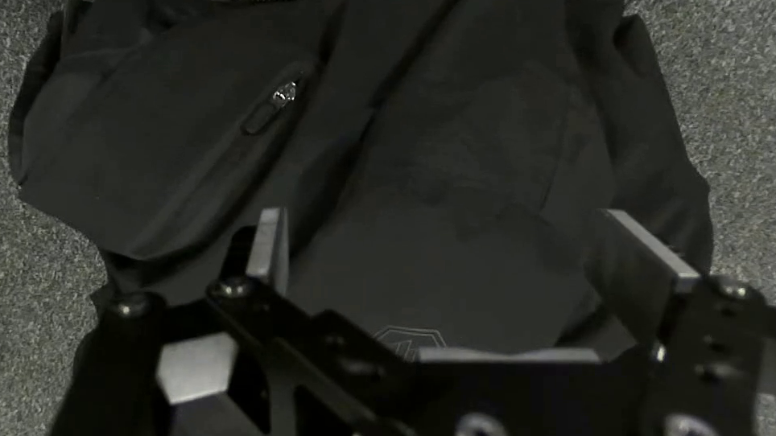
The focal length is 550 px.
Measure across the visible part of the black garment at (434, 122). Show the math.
Physical size ~ 39.1 cm
Endpoints: (13, 112), (678, 129)
Size in pixels = sqrt((678 - 13)**2 + (129 - 112)**2) = 665 px
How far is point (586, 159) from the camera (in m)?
0.289
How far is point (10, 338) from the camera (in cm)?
126.2
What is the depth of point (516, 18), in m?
0.291
